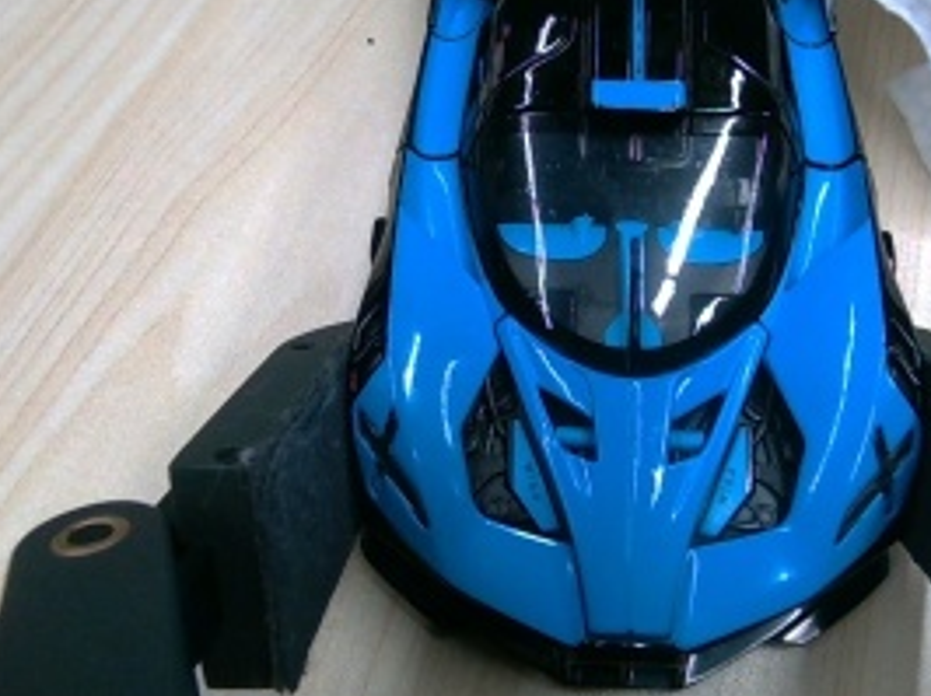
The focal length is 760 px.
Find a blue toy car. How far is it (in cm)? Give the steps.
Location: (631, 365)
Endpoints: (365, 293), (897, 293)
Size in the image = 897 - 365 = 532 px
Real size ~ 5.9 cm
Depth = focal length * real size / size in the image = 760 * 5.9 / 532 = 8.4 cm
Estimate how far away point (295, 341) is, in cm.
8.8
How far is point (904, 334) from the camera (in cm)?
8.2
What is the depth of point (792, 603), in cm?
8.5
